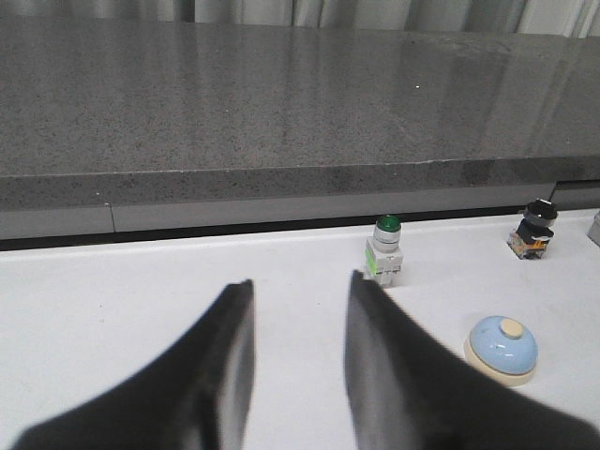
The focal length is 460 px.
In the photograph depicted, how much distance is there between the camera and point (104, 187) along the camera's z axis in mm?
488

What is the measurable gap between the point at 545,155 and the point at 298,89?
1.181ft

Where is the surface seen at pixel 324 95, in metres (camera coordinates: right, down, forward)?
(0.037, -0.168, 0.709)

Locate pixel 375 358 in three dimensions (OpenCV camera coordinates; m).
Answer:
(0.015, 0.030, 0.090)

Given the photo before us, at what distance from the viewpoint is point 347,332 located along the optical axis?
0.114 meters

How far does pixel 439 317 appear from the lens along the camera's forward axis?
1.569 feet

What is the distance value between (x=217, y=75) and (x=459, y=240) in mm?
452

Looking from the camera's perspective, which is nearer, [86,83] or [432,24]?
[86,83]

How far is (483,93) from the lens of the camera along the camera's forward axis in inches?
29.85

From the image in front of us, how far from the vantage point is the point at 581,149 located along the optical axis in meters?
0.605

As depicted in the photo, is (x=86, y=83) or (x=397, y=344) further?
(x=86, y=83)

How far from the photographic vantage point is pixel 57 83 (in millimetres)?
667

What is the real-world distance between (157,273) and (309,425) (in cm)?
23.1

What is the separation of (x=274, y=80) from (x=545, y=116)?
0.417 metres

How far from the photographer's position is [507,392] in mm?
69

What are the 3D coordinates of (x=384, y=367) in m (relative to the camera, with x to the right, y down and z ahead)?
(0.015, 0.030, 0.084)

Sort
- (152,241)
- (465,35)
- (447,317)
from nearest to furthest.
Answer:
(447,317), (152,241), (465,35)

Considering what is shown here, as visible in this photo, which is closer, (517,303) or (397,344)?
(397,344)

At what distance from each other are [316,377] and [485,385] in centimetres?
36.4

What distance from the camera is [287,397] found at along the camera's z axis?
1.291 ft

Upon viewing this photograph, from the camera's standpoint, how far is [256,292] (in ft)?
1.607

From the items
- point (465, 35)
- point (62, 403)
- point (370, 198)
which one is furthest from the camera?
point (465, 35)

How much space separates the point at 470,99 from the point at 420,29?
516 millimetres
